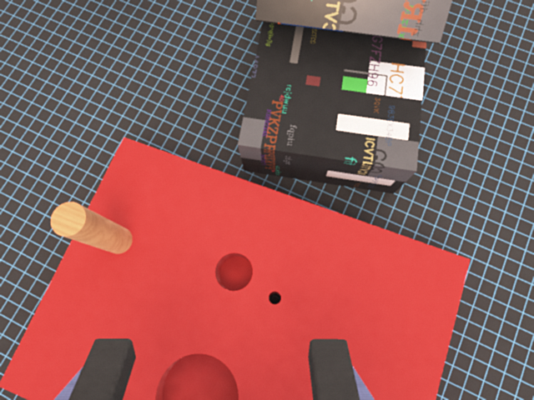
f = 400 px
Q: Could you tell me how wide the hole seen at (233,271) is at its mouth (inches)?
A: 0.7 inches
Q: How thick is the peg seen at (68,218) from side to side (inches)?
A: 0.5 inches
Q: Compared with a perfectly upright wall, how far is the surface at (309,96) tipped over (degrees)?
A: 90°
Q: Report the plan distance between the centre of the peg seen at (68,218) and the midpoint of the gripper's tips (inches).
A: 3.0 inches
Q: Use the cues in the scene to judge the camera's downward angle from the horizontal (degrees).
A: 75°
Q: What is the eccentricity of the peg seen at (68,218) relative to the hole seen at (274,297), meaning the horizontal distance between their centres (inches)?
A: 3.2 inches
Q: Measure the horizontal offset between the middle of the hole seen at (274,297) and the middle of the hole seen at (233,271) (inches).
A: 0.9 inches
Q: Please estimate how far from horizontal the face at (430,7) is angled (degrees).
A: 42°
